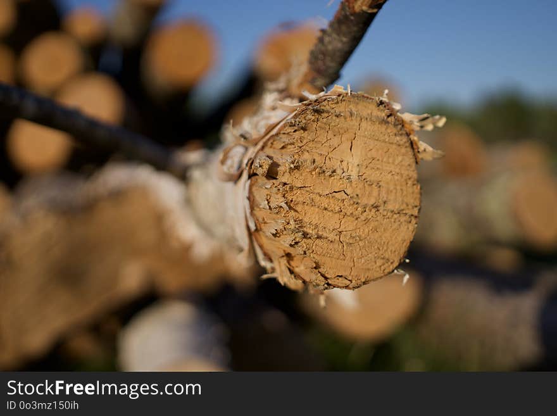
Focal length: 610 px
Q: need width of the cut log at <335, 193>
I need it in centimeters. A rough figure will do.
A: 8
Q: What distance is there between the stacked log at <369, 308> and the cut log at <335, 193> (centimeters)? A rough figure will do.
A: 39
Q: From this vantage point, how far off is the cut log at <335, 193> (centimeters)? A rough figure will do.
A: 28
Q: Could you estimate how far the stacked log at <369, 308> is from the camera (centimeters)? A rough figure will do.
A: 64
